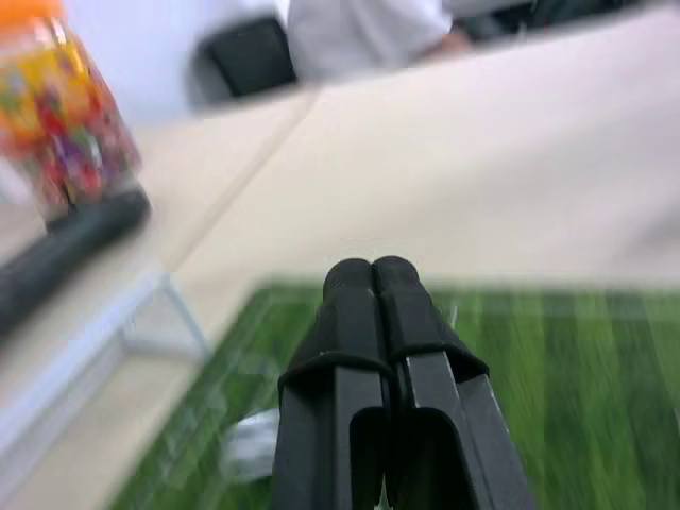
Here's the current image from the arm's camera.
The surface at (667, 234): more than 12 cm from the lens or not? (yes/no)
Yes.
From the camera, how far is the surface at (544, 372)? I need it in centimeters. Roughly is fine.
16
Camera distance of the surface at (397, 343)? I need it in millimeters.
66
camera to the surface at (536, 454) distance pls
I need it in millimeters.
137
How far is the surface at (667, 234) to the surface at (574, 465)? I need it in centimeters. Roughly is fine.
14
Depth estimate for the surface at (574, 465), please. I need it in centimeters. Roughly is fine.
13
